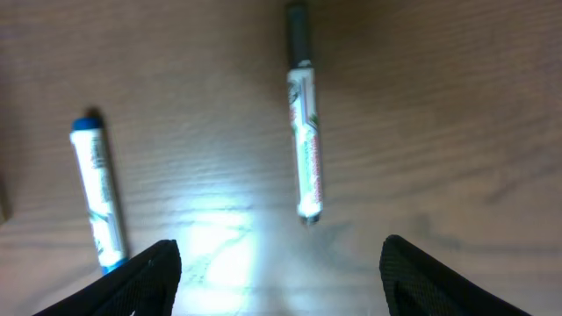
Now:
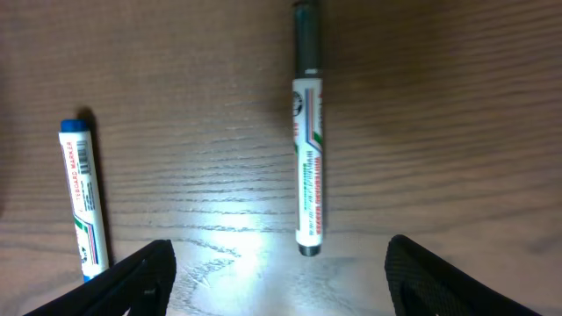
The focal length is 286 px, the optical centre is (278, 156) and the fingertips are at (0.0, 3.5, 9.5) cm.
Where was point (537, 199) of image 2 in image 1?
[490, 159]
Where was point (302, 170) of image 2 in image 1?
[301, 148]
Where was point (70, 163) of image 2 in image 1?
[84, 160]
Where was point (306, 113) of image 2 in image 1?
[302, 99]
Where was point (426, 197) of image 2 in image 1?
[406, 164]
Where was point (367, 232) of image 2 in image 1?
[361, 198]
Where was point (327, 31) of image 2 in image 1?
[314, 27]
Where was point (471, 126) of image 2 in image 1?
[437, 102]
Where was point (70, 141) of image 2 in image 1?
[84, 139]
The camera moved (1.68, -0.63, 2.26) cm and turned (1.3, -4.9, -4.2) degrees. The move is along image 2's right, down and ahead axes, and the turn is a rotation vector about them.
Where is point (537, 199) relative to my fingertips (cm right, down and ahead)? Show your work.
In image 1: (490, 159)
Lens distortion: small
Corrected for the turn = (490, 159) rotated by (-1.3, 4.9, 4.2) degrees = (530, 184)
Disparity in y = 184 - 199 = -15 px
Pixels from centre = 184 - 156 = 28 px
Depth = (focal length * move down - pixels from centre * move ahead) / disparity = (286 * (-0.63) - 28 * 2.26) / (-15) = (-180.18 - 63.28) / (-15) = -243.46 / (-15) = 16.2 cm
Right of the camera ≈ 14.9 cm
Down from the camera ≈ 2.5 cm
From the fingertips = (right, down, depth) - fingertips = (14.9, 2.5, 16.2) - (0.0, 3.5, 9.5) = (14.9, -1.0, 6.7) cm
Would the fingertips close on that exact spot? no
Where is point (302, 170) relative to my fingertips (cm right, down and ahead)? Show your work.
In image 1: (301, 148)
Lens distortion: small
Corrected for the turn = (301, 148) rotated by (-1.3, 4.9, 4.2) degrees = (326, 157)
Disparity in x = 326 - 302 = 24 px
Pixels from centre = 326 - 278 = 48 px
Depth = (focal length * move right - pixels from centre * move ahead) / disparity = (286 * 1.68 - 48 * 2.26) / 24 = (480.48 - 108.48) / 24 = 372 / 24 = 15.5 cm
Right of the camera = (x - centre x) * depth / focal length = (302 - 278) * 15.5 / 286 = 1.3 cm
Down from the camera = (y - centre y) * depth / focal length = (170 - 156) * 15.5 / 286 = 0.8 cm
From the fingertips = (right, down, depth) - fingertips = (1.3, 0.8, 15.5) - (0.0, 3.5, 9.5) = (1.3, -2.7, 6.0) cm
Would the fingertips close on that exact spot? no
